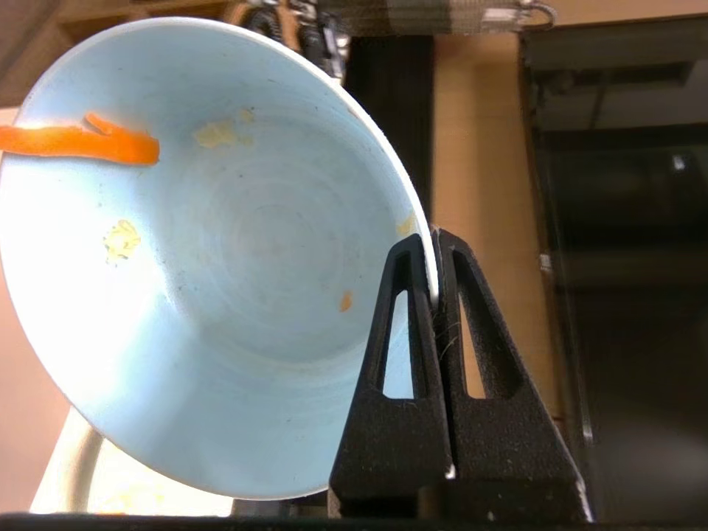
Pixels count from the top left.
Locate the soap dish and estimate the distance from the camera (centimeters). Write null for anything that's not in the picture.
null
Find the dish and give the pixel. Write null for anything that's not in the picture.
x=211, y=296
